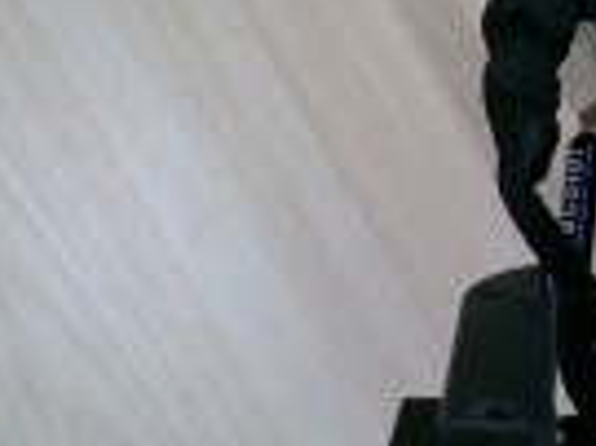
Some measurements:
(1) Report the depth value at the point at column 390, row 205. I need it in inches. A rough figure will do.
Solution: I'd say 9in.
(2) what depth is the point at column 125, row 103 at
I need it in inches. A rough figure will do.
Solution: Depth: 10in.
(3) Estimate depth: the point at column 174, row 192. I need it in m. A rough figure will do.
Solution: The camera is 0.24m from the point at column 174, row 192.
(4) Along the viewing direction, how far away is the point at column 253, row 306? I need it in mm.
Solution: Approximately 227mm.
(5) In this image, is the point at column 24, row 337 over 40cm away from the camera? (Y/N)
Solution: N
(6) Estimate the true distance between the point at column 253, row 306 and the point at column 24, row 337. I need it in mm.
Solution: Roughly 54mm in a straight line.
